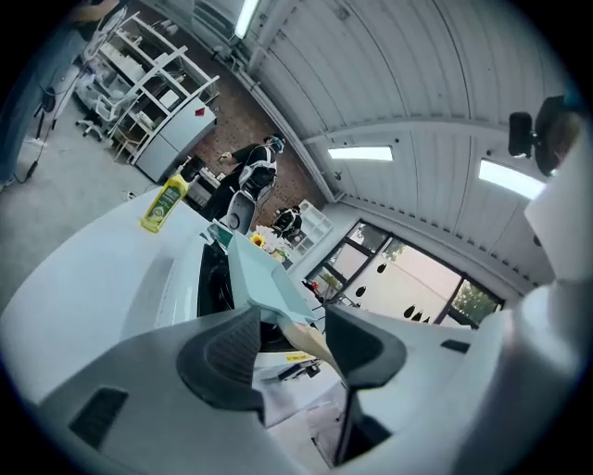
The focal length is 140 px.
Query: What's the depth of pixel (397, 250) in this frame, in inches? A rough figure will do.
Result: The camera is 105 in from pixel (397, 250).
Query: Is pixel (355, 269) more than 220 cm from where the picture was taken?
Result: Yes.
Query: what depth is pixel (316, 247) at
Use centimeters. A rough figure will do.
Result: Roughly 359 cm from the viewpoint.
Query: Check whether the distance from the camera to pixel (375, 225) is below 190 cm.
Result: No.
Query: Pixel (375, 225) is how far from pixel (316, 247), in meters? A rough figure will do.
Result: Best guess: 1.60 m.
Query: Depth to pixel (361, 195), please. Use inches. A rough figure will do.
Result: Pixel (361, 195) sits about 131 in away.
